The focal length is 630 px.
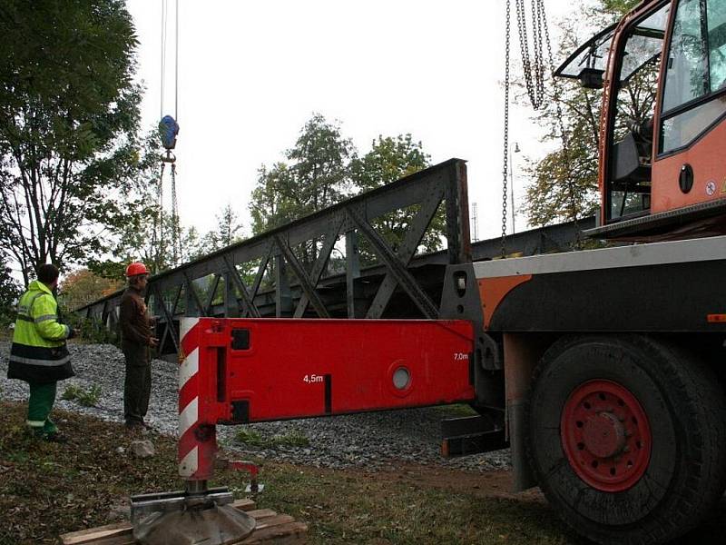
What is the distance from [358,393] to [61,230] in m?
13.5

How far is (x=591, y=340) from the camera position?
375 centimetres

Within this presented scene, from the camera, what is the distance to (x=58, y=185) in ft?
50.0

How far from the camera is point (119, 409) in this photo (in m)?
8.57

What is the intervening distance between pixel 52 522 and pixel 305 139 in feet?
110

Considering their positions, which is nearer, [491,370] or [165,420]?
[491,370]

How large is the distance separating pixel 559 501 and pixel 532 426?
1.53ft

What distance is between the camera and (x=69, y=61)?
124 inches

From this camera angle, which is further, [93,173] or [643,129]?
[93,173]

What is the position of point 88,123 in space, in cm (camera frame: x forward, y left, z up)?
(362, 158, 86)

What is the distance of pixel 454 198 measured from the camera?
6465 mm

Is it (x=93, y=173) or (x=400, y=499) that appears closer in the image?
(x=400, y=499)

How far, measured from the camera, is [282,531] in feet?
11.1

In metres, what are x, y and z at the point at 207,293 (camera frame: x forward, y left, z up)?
(12.44, 3.07, -0.42)

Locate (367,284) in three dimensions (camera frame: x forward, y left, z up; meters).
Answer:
(8.52, -0.06, -0.17)

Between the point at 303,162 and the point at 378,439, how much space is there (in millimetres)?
30072

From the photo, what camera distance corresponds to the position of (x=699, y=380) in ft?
10.8

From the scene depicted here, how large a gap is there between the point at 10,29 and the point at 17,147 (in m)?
1.53

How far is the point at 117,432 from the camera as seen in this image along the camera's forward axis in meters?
6.86

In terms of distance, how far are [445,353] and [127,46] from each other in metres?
2.72

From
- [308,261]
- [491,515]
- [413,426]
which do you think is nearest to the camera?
[491,515]

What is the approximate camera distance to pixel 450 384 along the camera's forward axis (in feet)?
14.4

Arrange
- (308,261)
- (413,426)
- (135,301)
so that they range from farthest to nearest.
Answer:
(308,261) → (413,426) → (135,301)
